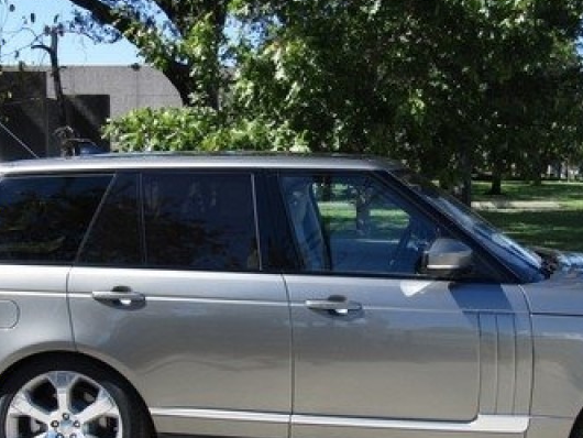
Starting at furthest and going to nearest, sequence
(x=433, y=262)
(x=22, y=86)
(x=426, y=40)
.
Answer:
1. (x=22, y=86)
2. (x=426, y=40)
3. (x=433, y=262)

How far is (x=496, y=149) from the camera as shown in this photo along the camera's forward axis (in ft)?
25.1

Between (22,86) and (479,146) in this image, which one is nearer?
(479,146)

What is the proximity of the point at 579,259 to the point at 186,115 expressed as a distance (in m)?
3.61

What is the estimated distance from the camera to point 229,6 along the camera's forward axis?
7.23 metres

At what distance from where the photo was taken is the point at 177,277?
15.0 feet

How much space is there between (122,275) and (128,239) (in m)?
0.21

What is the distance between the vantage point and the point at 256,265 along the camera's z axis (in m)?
4.54

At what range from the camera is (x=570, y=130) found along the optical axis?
303 inches

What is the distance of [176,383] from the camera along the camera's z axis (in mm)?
4544

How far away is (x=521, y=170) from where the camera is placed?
7.80m

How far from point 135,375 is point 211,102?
3.78 metres

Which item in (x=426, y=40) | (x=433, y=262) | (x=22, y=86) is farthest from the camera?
(x=22, y=86)

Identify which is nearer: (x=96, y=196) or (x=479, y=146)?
(x=96, y=196)

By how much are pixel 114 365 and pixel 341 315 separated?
46.7 inches

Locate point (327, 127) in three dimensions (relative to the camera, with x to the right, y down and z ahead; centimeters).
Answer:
(29, -74, 731)

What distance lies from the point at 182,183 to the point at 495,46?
3241 mm

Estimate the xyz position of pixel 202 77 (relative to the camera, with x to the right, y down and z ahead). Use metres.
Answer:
(-0.73, -1.17, 7.55)

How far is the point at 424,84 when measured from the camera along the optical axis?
7089 mm

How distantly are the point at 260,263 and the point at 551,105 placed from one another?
4.07 metres

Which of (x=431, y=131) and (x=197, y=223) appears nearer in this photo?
(x=197, y=223)

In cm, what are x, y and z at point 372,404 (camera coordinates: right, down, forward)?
(39, 91, 436)

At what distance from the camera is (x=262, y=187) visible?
4.67m
